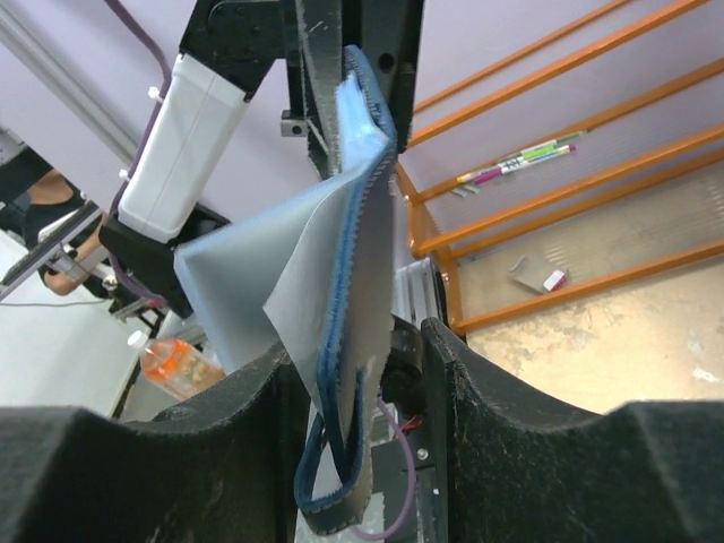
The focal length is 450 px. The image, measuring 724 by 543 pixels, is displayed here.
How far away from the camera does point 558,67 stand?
1.590 feet

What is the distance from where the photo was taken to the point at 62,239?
1067 millimetres

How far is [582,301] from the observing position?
0.614 m

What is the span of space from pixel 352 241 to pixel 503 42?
1.923ft

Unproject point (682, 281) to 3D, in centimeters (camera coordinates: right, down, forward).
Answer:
(39.7, 0.5, 55.7)

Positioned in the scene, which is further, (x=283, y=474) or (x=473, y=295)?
(x=473, y=295)

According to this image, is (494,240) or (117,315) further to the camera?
(117,315)

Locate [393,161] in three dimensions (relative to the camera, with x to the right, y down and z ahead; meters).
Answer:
(0.007, -0.034, 0.131)

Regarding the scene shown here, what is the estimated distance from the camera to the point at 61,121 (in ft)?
2.627

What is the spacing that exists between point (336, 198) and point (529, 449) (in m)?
0.082

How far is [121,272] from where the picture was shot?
0.456 m

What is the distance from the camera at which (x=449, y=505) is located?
95mm

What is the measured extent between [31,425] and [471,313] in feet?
2.290

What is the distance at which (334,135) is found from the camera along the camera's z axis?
0.686ft

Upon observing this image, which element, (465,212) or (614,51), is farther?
(465,212)

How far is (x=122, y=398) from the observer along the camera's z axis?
2785mm

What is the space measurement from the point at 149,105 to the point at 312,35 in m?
0.545
